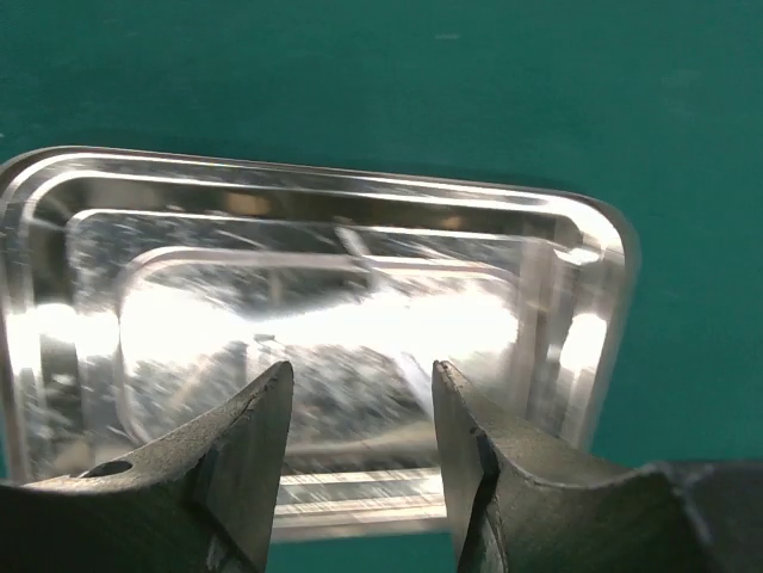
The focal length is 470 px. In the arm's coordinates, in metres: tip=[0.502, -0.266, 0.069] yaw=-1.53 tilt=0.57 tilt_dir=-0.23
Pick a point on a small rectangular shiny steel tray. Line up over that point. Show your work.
Small rectangular shiny steel tray: pixel (162, 275)
Where the gripper would land: (346, 313)
Offset right in the picture ~ -0.070 m
Offset up in the picture ~ 0.019 m
Picture right, in the arm's axes = (cos(yaw), sin(yaw)) = (cos(-1.53), sin(-1.53)) = (0.041, -0.999)
Picture up, in the arm's axes = (-sin(yaw), cos(yaw)) = (0.999, 0.041)
Move = offset right * picture right + offset up * picture up = -0.070 * (0.041, -0.999) + 0.019 * (0.999, 0.041) = (0.016, 0.071) m
Goal = tip + move = (0.502, -0.266) + (0.016, 0.071) = (0.518, -0.195) m
Length of the move = sqrt(0.016**2 + 0.071**2) = 0.073 m
Already lined up (within 0.02 m)? 0.073 >= 0.02, so no
